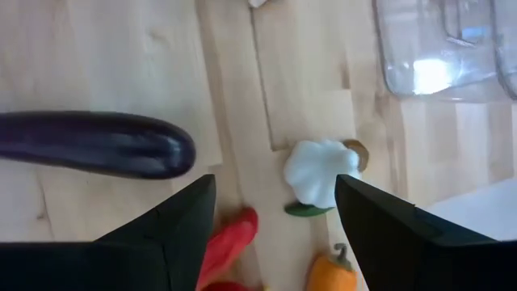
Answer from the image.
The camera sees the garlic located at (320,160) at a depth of 20.5 centimeters.
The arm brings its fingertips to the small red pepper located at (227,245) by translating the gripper 3.4 centimeters left, 8.6 centimeters down and 6.4 centimeters forward.
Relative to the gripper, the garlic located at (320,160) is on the right.
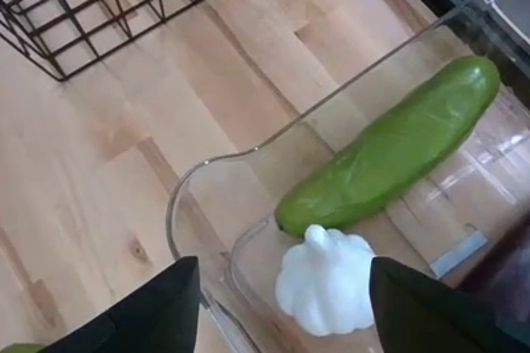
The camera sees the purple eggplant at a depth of 22.5 centimeters.
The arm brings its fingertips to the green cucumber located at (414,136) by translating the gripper 7.9 centimeters right, 0.8 centimeters up and 14.8 centimeters forward.
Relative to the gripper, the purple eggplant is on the right.
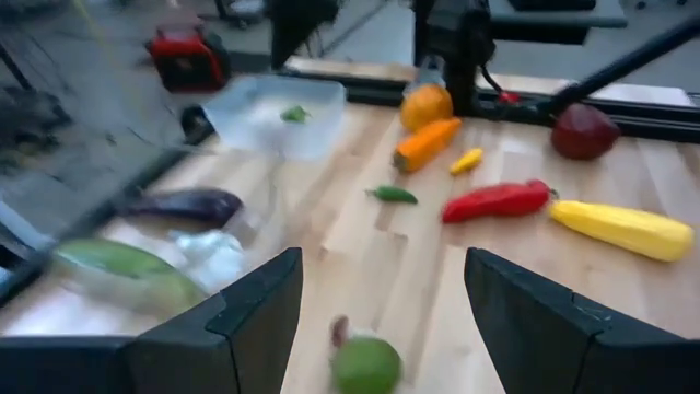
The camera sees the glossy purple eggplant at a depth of 39.9 centimeters.
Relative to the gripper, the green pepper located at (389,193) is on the right.
